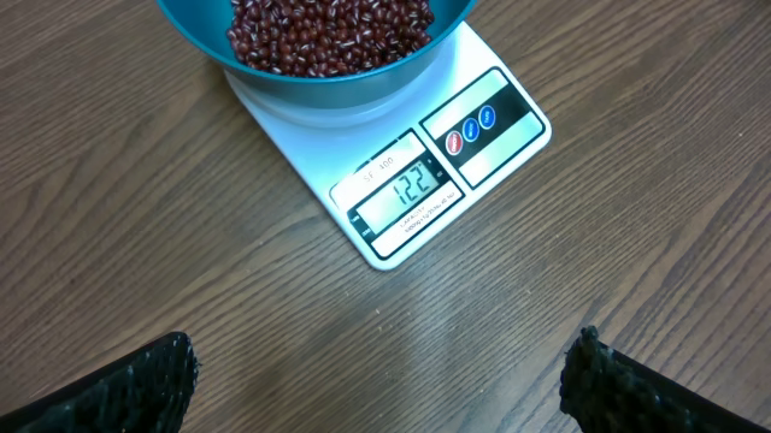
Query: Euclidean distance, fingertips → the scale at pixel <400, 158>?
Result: Looks like 6.6 inches.
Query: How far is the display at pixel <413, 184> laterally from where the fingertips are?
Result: 0.7 inches to the right, more or less.
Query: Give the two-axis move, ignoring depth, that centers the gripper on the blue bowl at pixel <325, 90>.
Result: About 1.1 inches to the left and 1.8 inches up.
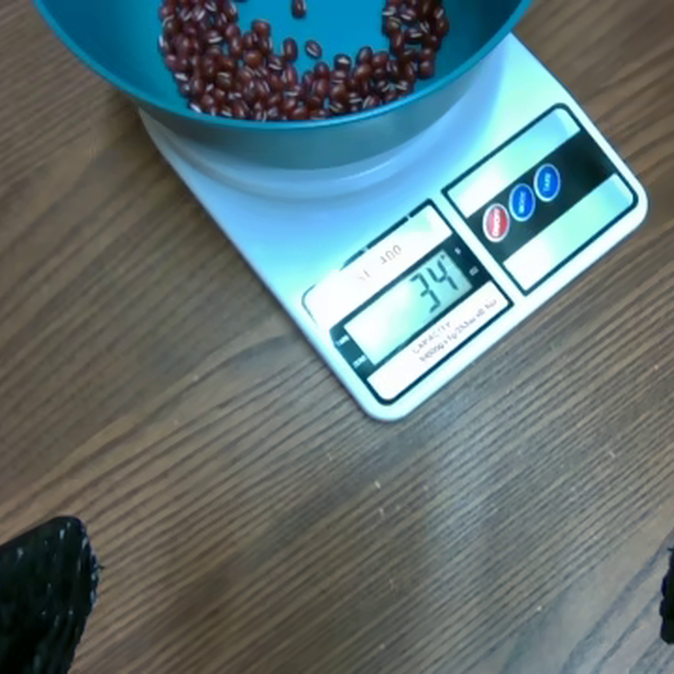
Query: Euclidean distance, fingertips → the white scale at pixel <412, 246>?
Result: Looks like 6.6 inches.
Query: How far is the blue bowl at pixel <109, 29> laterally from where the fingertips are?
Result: 3.8 inches to the left, more or less.
